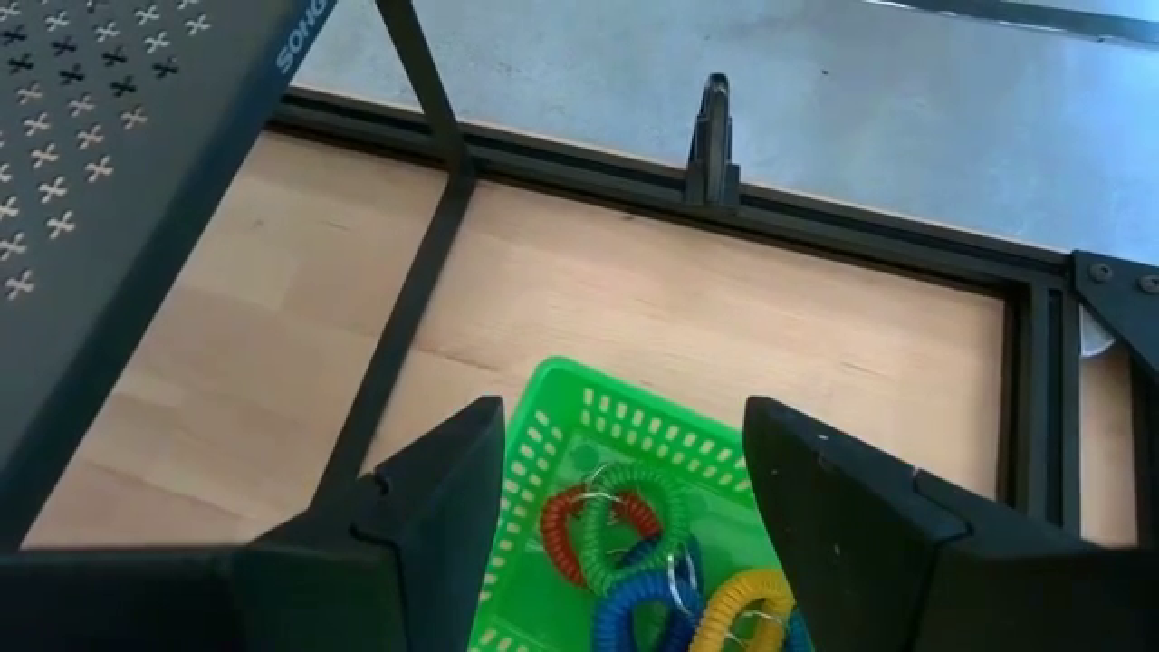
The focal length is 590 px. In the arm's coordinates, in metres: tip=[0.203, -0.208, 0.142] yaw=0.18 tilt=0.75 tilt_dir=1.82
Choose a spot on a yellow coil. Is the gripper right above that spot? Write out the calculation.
Yellow coil: at (754, 585)
Spot straight below the gripper: (624, 500)
Offset right in the picture ≈ 0.047 m
Offset up in the picture ≈ -0.032 m
Picture right, in the arm's axes = (cos(yaw), sin(yaw)) = (cos(0.18), sin(0.18)) = (0.984, 0.179)
Picture up, in the arm's axes = (-sin(yaw), cos(yaw)) = (-0.179, 0.984)
Move = offset right × picture right + offset up × picture up = 0.047 × (0.984, 0.179) + (-0.032) × (-0.179, 0.984) = (0.052, -0.023) m
New position = tip + move = (0.203, -0.208) + (0.052, -0.023) = (0.255, -0.231) m
Distance to move = √(0.052² + (-0.023)²) = 0.057 m
Lined up (within 0.02 m)? 0.057 ≥ 0.02, so no
